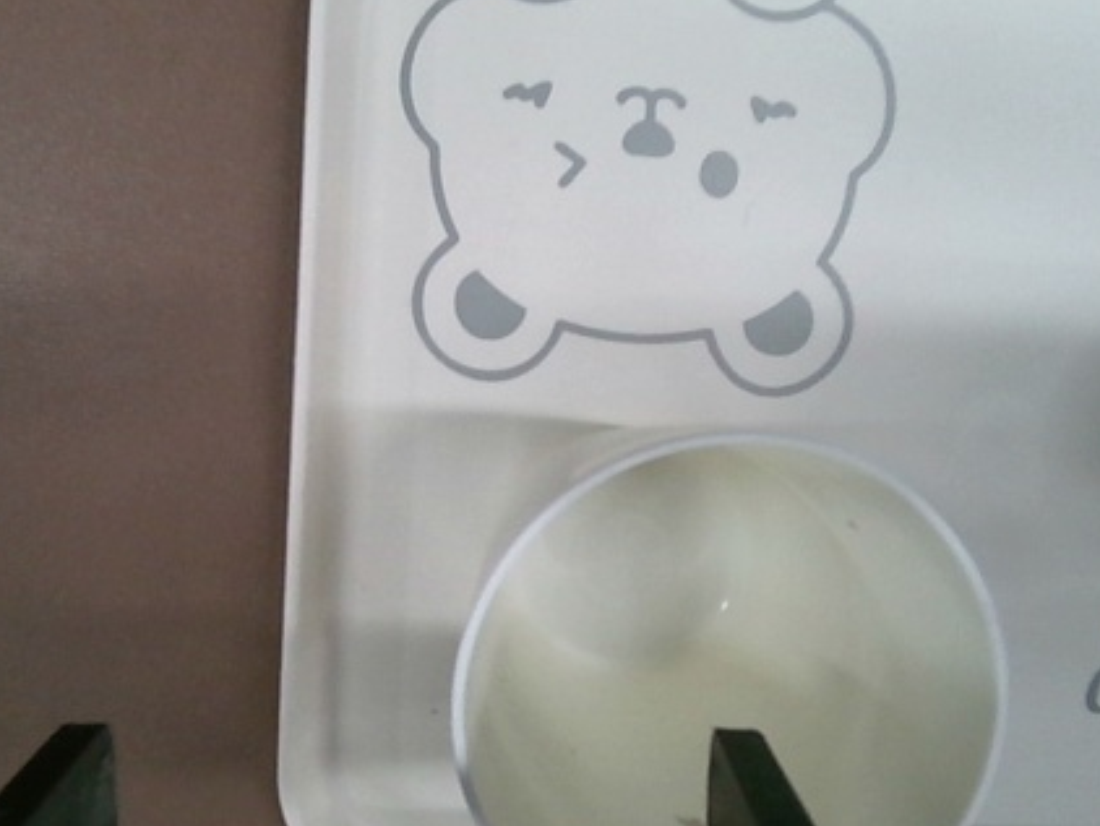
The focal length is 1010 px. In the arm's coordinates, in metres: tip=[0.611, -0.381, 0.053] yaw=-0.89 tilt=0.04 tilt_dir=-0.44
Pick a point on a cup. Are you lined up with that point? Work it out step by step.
Cup: pixel (731, 579)
Spot straight below the gripper: (418, 670)
Offset right in the picture ~ 0.069 m
Offset up in the picture ~ 0.019 m
Picture right, in the arm's axes = (cos(yaw), sin(yaw)) = (cos(-0.89), sin(-0.89)) = (0.629, -0.777)
Picture up, in the arm's axes = (-sin(yaw), cos(yaw)) = (0.777, 0.629)
Move = offset right * picture right + offset up * picture up = 0.069 * (0.629, -0.777) + 0.019 * (0.777, 0.629) = (0.058, -0.042) m
New position = tip + move = (0.611, -0.381) + (0.058, -0.042) = (0.669, -0.423) m
Distance to move = sqrt(0.058**2 + (-0.042)**2) = 0.072 m
Lined up (within 0.02 m)? 0.072 >= 0.02, so no
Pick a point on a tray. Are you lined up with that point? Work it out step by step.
Tray: pixel (991, 123)
Spot straight below the gripper: (418, 670)
Offset right in the picture ~ 0.126 m
Offset up in the picture ~ 0.116 m
Picture right, in the arm's axes = (cos(yaw), sin(yaw)) = (cos(-0.89), sin(-0.89)) = (0.629, -0.777)
Picture up, in the arm's axes = (-sin(yaw), cos(yaw)) = (0.777, 0.629)
Move = offset right * picture right + offset up * picture up = 0.126 * (0.629, -0.777) + 0.116 * (0.777, 0.629) = (0.169, -0.025) m
New position = tip + move = (0.611, -0.381) + (0.169, -0.025) = (0.780, -0.406) m
Distance to move = sqrt(0.169**2 + (-0.025)**2) = 0.171 m
Lined up (within 0.02 m)? 0.171 >= 0.02, so no
